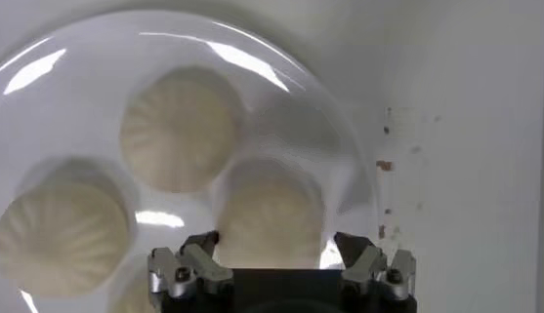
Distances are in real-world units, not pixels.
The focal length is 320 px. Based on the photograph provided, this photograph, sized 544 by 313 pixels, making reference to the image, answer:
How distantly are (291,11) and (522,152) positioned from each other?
0.23m

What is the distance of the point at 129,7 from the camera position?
238mm

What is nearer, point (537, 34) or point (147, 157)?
point (147, 157)

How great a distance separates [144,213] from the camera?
0.24 meters

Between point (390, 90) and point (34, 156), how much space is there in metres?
0.27

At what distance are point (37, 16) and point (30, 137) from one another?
9.1cm

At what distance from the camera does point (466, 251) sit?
27.6cm

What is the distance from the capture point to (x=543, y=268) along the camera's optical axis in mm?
285

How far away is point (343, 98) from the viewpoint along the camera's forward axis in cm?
25.9

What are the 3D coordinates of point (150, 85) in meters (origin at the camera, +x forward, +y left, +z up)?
(0.229, 0.088, 0.051)

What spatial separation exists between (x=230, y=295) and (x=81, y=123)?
0.17m

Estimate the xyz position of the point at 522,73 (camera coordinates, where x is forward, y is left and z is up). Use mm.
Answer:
(280, -214, 71)

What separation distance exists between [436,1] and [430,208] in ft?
0.56

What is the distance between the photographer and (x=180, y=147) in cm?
22.1

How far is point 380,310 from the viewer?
139 millimetres

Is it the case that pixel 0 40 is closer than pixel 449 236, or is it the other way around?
pixel 0 40

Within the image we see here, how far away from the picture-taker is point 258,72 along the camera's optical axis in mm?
237

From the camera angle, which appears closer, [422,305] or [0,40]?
[0,40]

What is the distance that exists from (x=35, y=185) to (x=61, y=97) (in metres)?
0.07

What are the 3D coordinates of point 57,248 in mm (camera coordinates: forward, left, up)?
(203, 142, -60)

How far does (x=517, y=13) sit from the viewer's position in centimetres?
27.8
